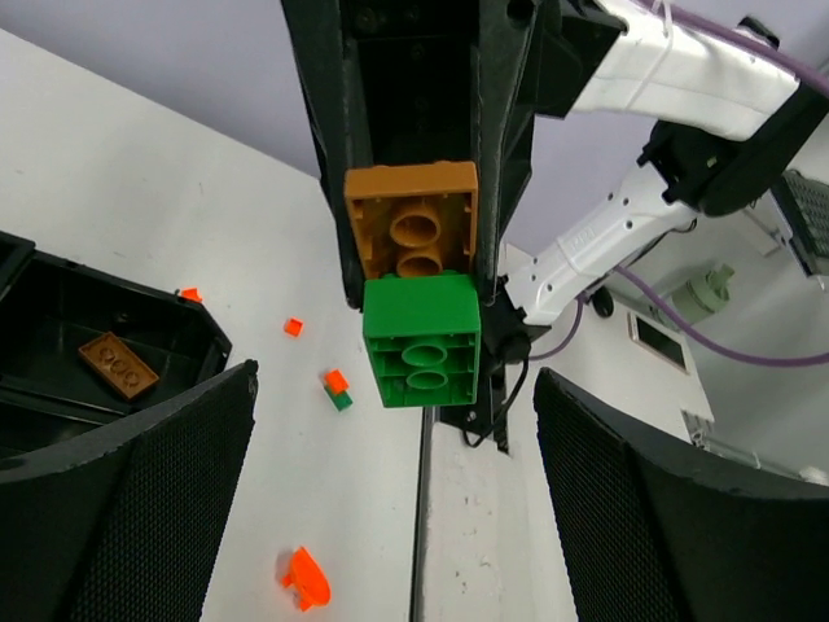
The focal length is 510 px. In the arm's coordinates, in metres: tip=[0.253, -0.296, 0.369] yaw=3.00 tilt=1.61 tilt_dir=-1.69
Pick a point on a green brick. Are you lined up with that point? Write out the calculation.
Green brick: pixel (421, 342)
Going straight down, the gripper lands at: (392, 374)
Gap right in the image ≈ 0.001 m
Gap up in the image ≈ 0.000 m
Image right, in the arm's axes = (cos(yaw), sin(yaw)) = (cos(3.00), sin(3.00)) = (-0.990, 0.141)
Image up, in the arm's axes = (-sin(yaw), cos(yaw)) = (-0.141, -0.990)
Move = gap right × image right + gap up × image up = 0.001 × (-0.990, 0.141) + 0.000 × (-0.141, -0.990) = (-0.001, 0.000) m
Goal = tip + move = (0.253, -0.296) + (-0.001, 0.000) = (0.252, -0.296) m
Length of the move = √((-0.001)² + 0.000²) = 0.001 m
Lined up (within 0.02 m)? 0.001 < 0.02, so yes
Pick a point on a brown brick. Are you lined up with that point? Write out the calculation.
Brown brick: pixel (411, 224)
Going straight down, the gripper lands at: (392, 374)
Gap right in the image ≈ -0.013 m, ignoring height (the point only appears right of the landing spot because of the viewpoint)
Gap up in the image ≈ 0.022 m
Image right, in the arm's axes = (cos(yaw), sin(yaw)) = (cos(3.00), sin(3.00)) = (-0.990, 0.141)
Image up, in the arm's axes = (-sin(yaw), cos(yaw)) = (-0.141, -0.990)
Move = gap right × image right + gap up × image up = -0.013 × (-0.990, 0.141) + 0.022 × (-0.141, -0.990) = (0.010, -0.024) m
Goal = tip + move = (0.253, -0.296) + (0.010, -0.024) = (0.263, -0.320) m
Length of the move = √(0.010² + (-0.024)²) = 0.026 m
Lined up (within 0.02 m)? 0.026 ≥ 0.02, so no
